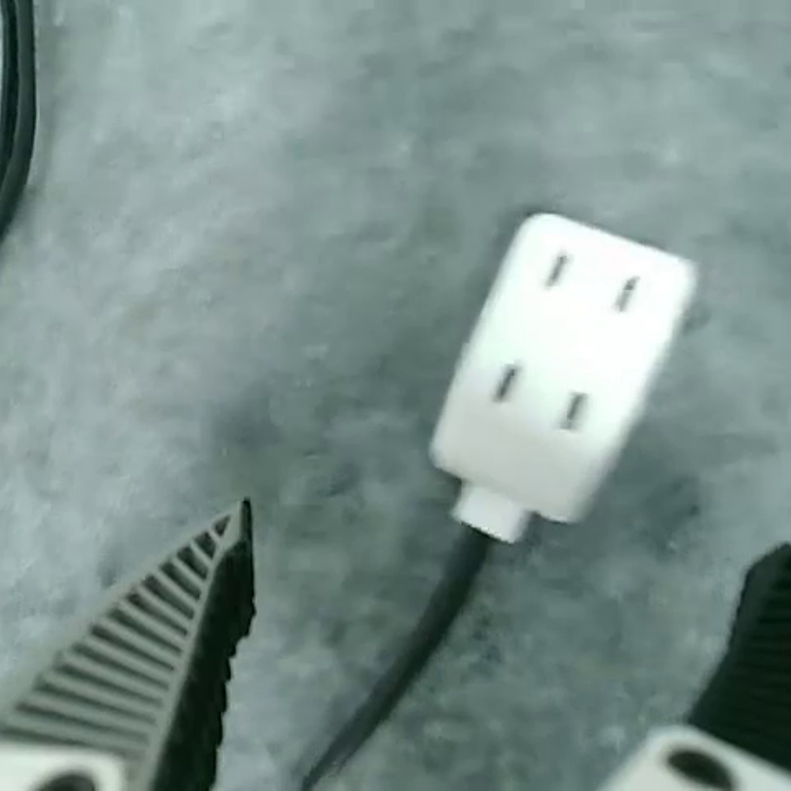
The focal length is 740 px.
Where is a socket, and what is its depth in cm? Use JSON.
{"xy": [561, 371], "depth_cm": 12.9}
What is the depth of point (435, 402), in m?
0.154
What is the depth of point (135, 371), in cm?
17.2
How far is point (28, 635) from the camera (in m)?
0.169
